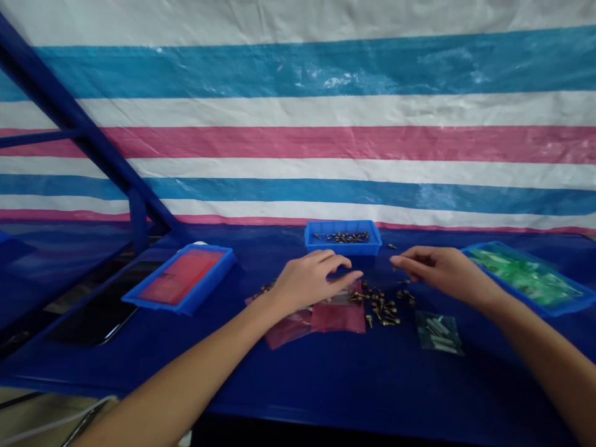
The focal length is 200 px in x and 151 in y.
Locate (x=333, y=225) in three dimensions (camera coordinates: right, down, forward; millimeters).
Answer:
(83, 6, 438)

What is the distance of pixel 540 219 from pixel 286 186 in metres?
0.56

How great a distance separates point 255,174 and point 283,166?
6.9cm

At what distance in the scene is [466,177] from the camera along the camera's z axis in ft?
1.18

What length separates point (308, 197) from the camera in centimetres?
46.8

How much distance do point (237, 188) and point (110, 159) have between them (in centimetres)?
23.6

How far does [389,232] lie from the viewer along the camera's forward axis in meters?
0.49

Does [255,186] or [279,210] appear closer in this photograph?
[255,186]

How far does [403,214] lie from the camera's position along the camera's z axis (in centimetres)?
43.9

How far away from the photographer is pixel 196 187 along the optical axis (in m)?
0.48

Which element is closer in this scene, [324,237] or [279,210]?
[324,237]

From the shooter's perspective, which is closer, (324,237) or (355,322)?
(355,322)

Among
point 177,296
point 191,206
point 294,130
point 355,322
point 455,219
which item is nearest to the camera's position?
point 355,322

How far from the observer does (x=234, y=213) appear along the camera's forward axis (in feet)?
1.71

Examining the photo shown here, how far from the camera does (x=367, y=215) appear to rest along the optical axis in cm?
46.9

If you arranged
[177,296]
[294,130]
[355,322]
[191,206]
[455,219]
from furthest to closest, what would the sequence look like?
[191,206] > [455,219] > [294,130] > [177,296] > [355,322]

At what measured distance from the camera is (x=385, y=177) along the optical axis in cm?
39.9

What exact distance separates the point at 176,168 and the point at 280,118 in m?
0.27

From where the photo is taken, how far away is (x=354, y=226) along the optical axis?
0.43m

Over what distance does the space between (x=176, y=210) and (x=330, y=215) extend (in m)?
0.40

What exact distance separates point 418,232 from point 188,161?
22.60 inches

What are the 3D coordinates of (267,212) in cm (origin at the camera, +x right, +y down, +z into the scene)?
(-7.9, -3.9, 52.8)

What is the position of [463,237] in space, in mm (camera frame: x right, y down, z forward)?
(412, 44, 446)
